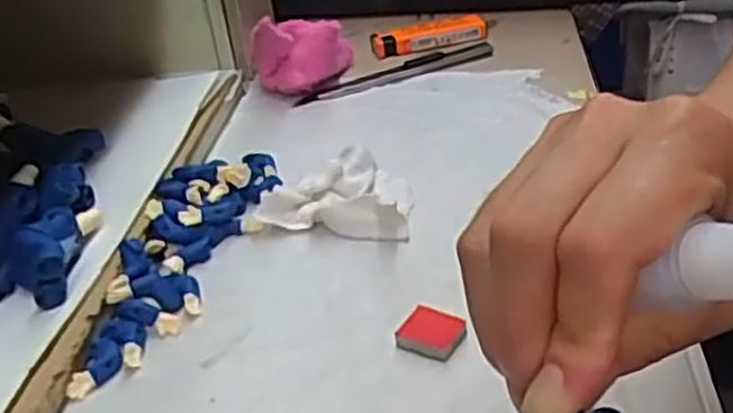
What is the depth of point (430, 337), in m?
0.318
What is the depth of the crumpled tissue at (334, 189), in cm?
40.2
